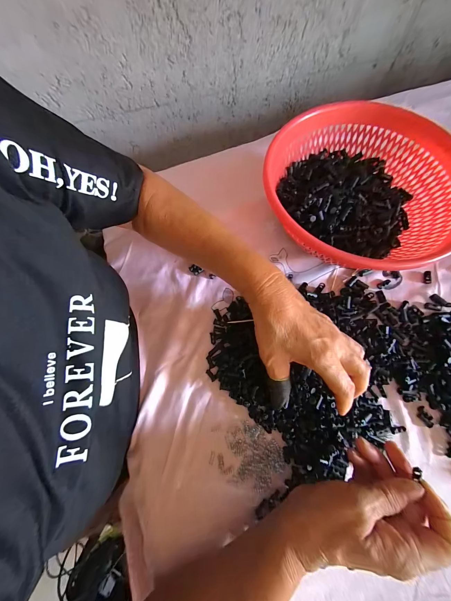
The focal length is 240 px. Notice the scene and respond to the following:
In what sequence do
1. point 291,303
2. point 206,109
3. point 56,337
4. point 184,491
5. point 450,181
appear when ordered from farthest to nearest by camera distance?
point 206,109, point 450,181, point 184,491, point 291,303, point 56,337

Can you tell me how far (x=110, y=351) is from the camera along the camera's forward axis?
23.5 cm

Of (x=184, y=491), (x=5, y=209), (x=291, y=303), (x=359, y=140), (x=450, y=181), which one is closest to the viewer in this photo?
(x=5, y=209)

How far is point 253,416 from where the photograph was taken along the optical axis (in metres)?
0.292

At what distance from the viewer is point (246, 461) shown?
0.277 meters

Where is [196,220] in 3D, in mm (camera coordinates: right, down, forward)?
(-33, -91, 268)

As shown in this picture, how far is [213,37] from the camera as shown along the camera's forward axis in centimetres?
46.9

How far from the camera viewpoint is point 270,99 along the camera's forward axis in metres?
0.617

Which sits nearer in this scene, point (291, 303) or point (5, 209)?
point (5, 209)

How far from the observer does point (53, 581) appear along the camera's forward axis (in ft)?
1.636

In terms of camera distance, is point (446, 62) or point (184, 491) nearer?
point (184, 491)

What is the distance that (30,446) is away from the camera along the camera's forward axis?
161mm

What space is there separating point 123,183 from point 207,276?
0.162 meters

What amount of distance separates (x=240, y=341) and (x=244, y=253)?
127mm

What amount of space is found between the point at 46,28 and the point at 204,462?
0.725 metres

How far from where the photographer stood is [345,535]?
0.184 meters

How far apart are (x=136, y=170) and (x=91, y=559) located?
766 millimetres

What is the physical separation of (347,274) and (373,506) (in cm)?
27.0

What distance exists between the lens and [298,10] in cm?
47.3

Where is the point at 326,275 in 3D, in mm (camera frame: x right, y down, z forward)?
(152, -38, 354)

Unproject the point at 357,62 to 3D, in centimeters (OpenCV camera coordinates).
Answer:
(33.4, -60.1, 59.5)

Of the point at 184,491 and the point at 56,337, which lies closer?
the point at 56,337

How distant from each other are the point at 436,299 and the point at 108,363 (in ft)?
1.401
